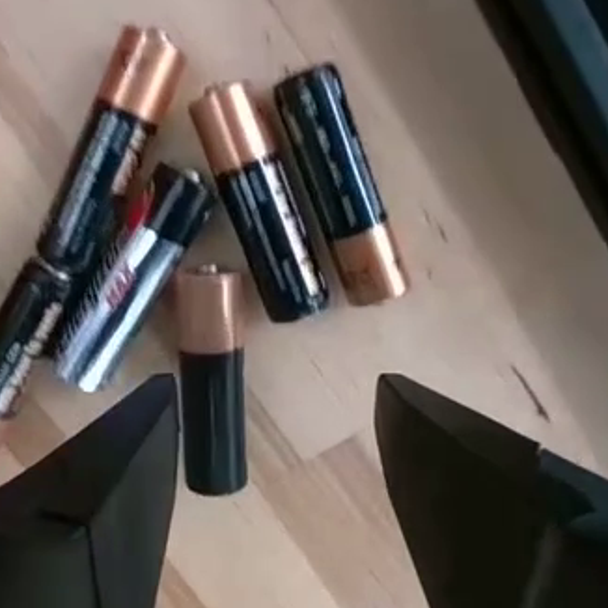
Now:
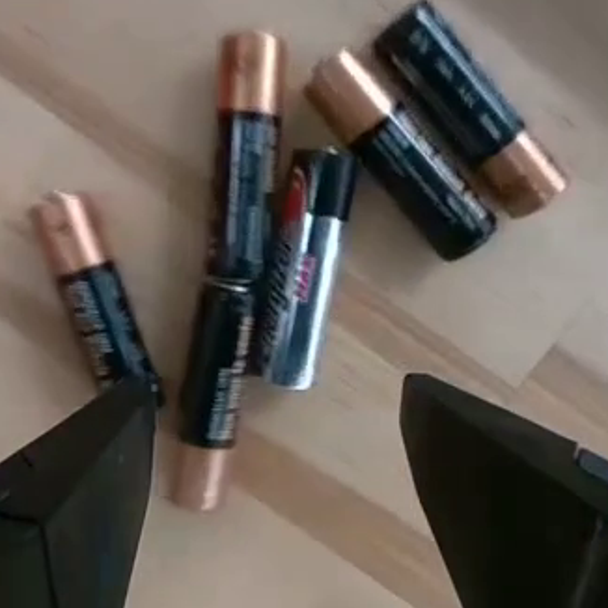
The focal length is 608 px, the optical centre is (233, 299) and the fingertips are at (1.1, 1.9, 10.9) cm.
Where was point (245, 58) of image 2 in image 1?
[138, 58]
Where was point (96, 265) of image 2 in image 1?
out of view
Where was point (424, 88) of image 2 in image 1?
[302, 148]
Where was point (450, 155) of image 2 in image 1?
[306, 222]
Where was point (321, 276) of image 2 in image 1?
[138, 294]
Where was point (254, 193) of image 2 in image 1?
[101, 189]
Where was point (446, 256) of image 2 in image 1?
[273, 316]
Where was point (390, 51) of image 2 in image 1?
[283, 100]
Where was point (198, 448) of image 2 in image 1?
out of view
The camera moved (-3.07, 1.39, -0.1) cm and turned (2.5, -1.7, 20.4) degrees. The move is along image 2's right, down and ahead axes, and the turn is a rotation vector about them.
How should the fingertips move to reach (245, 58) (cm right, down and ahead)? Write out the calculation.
In image 1: (138, 58)
Lens distortion: small
Corrected for the turn = (138, 58) rotated by (-2.5, 1.7, -20.4) degrees = (86, 133)
Parallax in x = 86 − 245 = -159 px
Pixels from centre = 86 − 233 = -147 px
Depth = (focal length × move right − pixels from centre × move ahead) ÷ parallax = (608 × (-3.07) − (-147) × (-0.1)) ÷ (-159) = (-1866.56 − 14.7) ÷ (-159) = -1881.26 ÷ (-159) = 11.8 cm
Right of the camera = (x − centre x) × depth ÷ focal length = (245 − 233) × 11.8 ÷ 608 = 0.2 cm
Down from the camera = (y − centre y) × depth ÷ focal length = (58 − 299) × 11.8 ÷ 608 = -4.7 cm
From the fingertips = (right, down, depth) − fingertips = (0.2, -4.7, 11.8) − (1.1, 1.9, 10.9) = (-0.9, -6.6, 0.9) cm
If I closed now, would that point be between the fingertips? no
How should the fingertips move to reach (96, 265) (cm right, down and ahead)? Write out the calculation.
In image 1: out of view, so can't triangulate
Depth ≈ 12.3 cm
Right of the camera = (x − centre x) × depth ÷ focal length = (96 − 233) × 12.3 ÷ 608 = -2.8 cm
Down from the camera = (y − centre y) × depth ÷ focal length = (265 − 299) × 12.3 ÷ 608 = -0.7 cm
From the fingertips = (right, down, depth) − fingertips = (-2.8, -0.7, 12.3) − (1.1, 1.9, 10.9) = (-3.9, -2.6, 1.4) cm
If I closed now, would that point be between the fingertips? no
